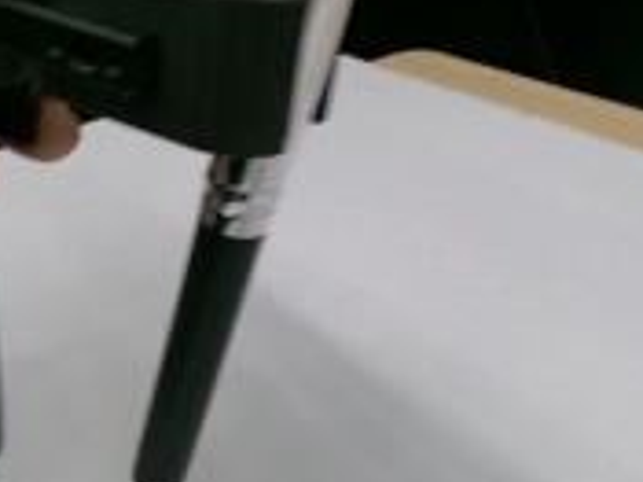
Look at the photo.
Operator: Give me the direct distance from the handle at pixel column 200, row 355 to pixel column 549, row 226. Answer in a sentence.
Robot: The handle at pixel column 200, row 355 and pixel column 549, row 226 are 10.6 inches apart.
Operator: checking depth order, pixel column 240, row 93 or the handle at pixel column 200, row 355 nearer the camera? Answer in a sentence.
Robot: Between pixel column 240, row 93 and the handle at pixel column 200, row 355, the one more in the foreground is pixel column 240, row 93.
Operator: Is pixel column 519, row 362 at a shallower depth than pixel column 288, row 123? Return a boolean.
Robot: False
